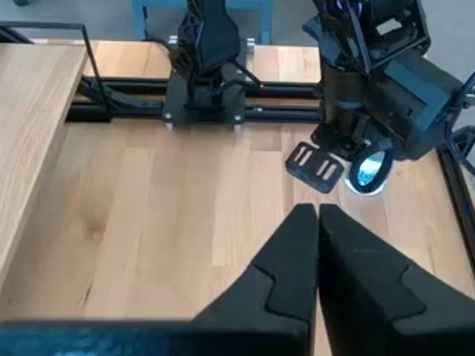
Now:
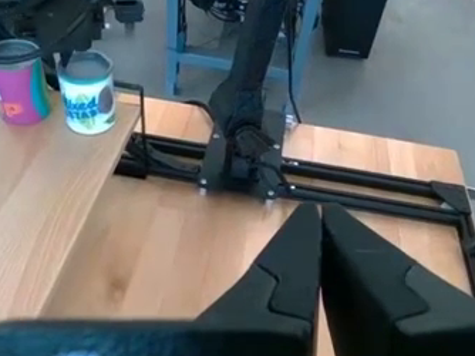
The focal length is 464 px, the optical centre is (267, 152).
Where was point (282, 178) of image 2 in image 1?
[248, 102]
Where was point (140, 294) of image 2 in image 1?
[117, 232]
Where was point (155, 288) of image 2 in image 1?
[132, 225]
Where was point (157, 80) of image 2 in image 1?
[126, 28]
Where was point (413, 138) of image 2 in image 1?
hidden
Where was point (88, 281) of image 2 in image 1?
[65, 227]
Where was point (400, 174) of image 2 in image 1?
hidden
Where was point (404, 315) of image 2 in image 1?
on the gripper
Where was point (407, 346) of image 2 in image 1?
on the gripper
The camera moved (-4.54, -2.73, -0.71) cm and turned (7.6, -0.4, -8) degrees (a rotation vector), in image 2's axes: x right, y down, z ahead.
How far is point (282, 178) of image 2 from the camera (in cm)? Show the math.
Match in image 1: (248, 102)
Lens distortion: small
Without the rotation = (248, 102) rotated by (-7.6, 0.4, 8) degrees = (254, 162)
Parallax in x = 254 - 282 = -28 px
Pixels from centre = 254 - 267 = -13 px
Depth = (focal length * move right - pixels from centre * move ahead) / parallax = (464 * (-4.54) - (-13) * (-0.71)) / (-28) = (-2106.56 - 9.23) / (-28) = -2115.79 / (-28) = 75.6 cm
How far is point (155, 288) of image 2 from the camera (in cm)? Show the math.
Match in image 1: (132, 225)
Lens distortion: small
Without the rotation = (132, 225) rotated by (-7.6, 0.4, 8) degrees = (118, 269)
Parallax in x = 118 - 155 = -37 px
Pixels from centre = 118 - 267 = -149 px
Depth = (focal length * move right - pixels from centre * move ahead) / parallax = (464 * (-4.54) - (-149) * (-0.71)) / (-37) = (-2106.56 - 105.79) / (-37) = -2212.35 / (-37) = 59.8 cm
